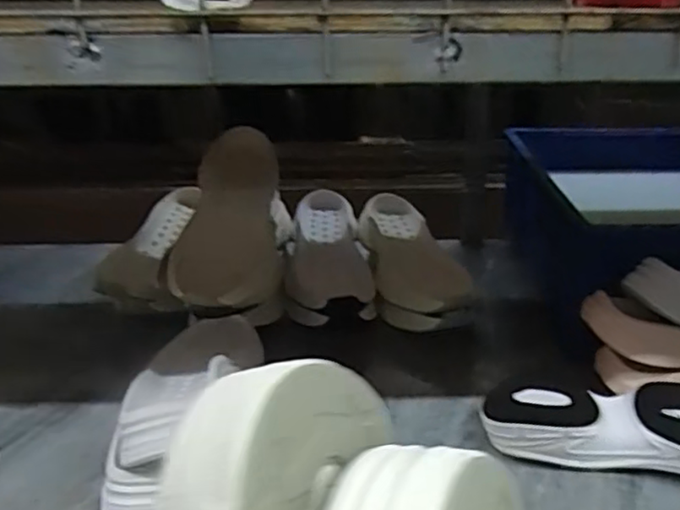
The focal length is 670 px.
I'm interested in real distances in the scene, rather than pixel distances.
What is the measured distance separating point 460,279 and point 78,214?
142.0 centimetres

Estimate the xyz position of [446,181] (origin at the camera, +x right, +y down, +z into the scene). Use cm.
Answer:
(32.3, -21.8, 200.3)

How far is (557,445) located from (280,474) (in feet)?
1.45

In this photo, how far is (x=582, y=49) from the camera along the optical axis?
380 millimetres

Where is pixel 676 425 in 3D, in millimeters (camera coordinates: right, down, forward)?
(303, 153, 576)

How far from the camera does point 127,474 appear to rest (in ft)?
1.77

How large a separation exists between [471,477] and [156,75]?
0.971 ft

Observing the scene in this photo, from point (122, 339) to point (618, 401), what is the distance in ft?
1.92

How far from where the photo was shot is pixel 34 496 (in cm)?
59.9

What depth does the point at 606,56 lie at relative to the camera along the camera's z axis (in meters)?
0.38

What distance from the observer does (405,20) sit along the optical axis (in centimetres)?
38.3

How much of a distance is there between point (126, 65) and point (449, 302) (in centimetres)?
49.7

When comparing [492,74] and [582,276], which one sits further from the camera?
[582,276]

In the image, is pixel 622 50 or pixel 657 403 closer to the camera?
pixel 622 50

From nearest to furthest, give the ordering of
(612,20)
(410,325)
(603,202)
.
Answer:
(612,20) < (410,325) < (603,202)

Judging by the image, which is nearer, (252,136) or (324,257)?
(252,136)

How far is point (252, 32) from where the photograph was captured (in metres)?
0.39

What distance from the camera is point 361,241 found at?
95.6 centimetres

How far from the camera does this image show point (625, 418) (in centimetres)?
58.7

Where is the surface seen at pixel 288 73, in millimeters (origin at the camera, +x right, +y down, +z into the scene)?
(-28, -102, 387)

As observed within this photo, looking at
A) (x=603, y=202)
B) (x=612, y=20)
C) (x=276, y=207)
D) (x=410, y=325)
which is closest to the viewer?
(x=612, y=20)

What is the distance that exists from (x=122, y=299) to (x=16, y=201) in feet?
4.22

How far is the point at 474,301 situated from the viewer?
77.7cm
